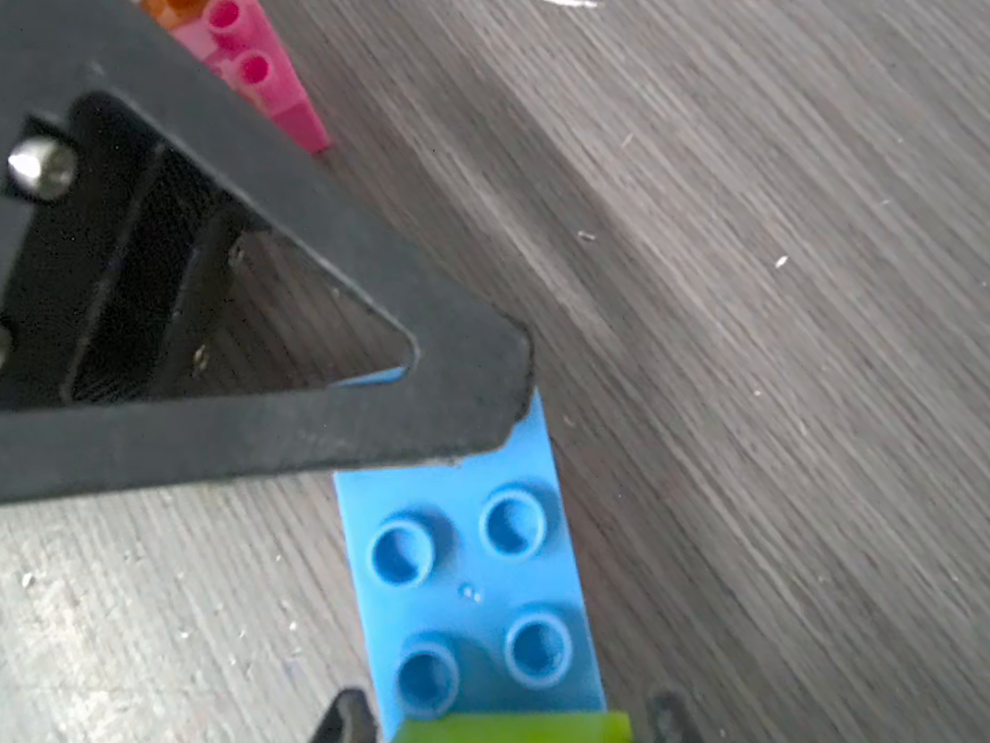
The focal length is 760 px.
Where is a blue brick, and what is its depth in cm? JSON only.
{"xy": [454, 531], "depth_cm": 10.8}
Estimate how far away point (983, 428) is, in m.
0.150
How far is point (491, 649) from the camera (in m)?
0.108
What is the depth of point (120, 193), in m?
0.099
